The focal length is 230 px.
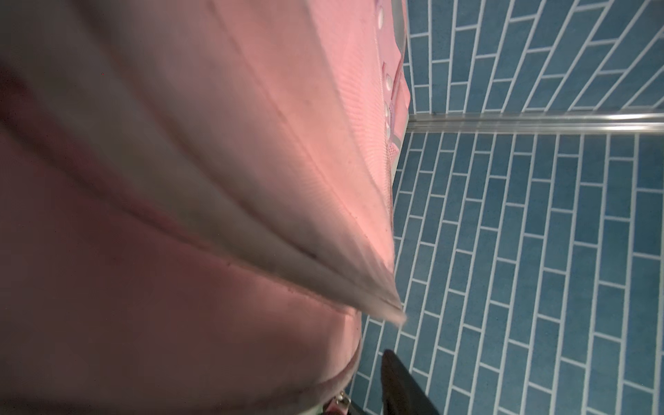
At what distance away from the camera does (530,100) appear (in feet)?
1.740

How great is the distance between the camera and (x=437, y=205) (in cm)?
62.5

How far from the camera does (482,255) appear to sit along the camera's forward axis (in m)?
0.553

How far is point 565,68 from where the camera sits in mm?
447

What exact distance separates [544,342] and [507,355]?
0.233ft

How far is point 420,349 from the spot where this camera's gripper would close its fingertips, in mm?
565

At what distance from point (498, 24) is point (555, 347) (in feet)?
1.915

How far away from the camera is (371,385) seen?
0.577m

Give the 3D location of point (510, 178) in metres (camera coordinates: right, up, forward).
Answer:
(0.459, 0.106, 0.569)

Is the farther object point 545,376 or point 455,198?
point 455,198

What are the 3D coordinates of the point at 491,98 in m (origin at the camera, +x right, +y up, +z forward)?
(0.403, 0.282, 0.556)

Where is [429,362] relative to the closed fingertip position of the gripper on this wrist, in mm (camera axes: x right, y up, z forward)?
(248, -250, 448)

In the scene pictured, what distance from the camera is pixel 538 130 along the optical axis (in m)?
0.563

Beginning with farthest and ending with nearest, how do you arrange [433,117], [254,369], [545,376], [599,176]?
1. [433,117]
2. [599,176]
3. [545,376]
4. [254,369]

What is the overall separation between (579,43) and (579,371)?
0.556 meters

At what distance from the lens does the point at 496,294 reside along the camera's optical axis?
1.714 feet

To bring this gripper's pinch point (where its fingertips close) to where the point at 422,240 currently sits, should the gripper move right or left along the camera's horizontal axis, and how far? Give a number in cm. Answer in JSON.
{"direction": "right", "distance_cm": 26.3}

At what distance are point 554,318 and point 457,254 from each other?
0.204 metres

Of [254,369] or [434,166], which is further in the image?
[434,166]

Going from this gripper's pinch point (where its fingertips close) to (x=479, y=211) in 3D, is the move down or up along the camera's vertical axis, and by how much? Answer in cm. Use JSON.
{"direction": "up", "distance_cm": 8.1}

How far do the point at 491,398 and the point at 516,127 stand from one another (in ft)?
1.932

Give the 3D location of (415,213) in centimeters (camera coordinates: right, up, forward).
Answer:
(25.5, 2.8, 64.4)

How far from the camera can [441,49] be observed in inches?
19.25

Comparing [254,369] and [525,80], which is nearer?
[254,369]

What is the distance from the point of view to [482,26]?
426 mm

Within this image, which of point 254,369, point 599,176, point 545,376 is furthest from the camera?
point 599,176

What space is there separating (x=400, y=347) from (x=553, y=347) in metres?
0.298
